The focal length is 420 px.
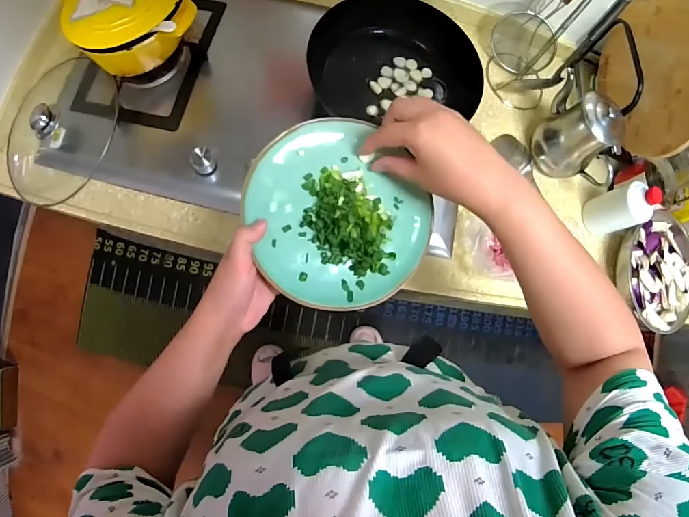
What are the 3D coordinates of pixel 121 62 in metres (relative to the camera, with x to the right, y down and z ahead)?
(-0.363, -0.303, 0.558)

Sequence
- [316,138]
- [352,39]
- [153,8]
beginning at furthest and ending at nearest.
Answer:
[352,39] > [153,8] > [316,138]

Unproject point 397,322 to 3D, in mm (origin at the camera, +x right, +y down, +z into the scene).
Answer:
(189, 231, 1501)

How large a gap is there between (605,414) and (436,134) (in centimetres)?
28.6

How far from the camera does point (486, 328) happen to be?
1.550m

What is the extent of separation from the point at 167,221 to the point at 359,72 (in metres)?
0.397

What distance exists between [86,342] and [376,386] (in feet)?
4.271

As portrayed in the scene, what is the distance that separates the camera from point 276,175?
42.4cm

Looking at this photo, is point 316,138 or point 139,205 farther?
point 139,205

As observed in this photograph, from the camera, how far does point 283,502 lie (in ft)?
0.764

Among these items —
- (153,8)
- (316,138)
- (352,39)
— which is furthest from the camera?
(352,39)

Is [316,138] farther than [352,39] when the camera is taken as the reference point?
No

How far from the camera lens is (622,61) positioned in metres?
0.631

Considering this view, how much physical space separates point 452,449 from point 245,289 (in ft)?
0.802

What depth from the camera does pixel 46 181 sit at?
0.598 meters

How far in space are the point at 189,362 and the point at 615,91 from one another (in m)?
0.861

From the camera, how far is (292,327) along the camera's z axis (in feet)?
4.832

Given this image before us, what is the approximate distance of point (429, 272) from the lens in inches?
27.47

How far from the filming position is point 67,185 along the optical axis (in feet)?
1.936

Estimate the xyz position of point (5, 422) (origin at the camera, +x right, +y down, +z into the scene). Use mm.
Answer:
(-1281, 694, 1143)

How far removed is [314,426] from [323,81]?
1.725 ft

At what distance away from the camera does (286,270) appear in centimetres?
42.6
